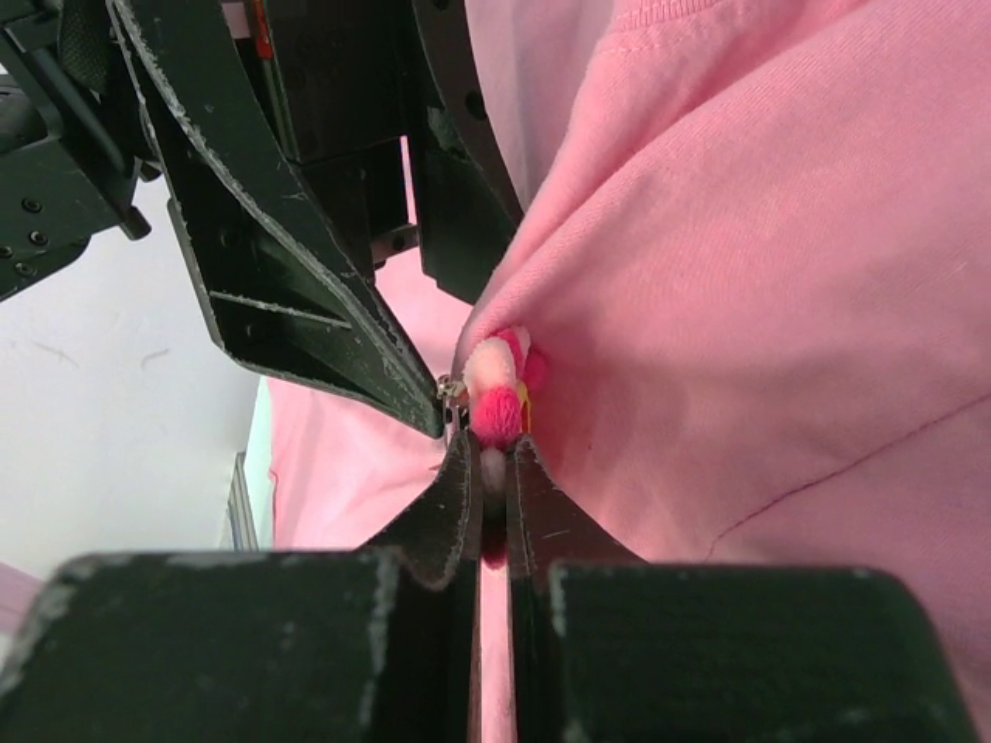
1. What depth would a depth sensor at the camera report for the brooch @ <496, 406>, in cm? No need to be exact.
Around 14 centimetres.
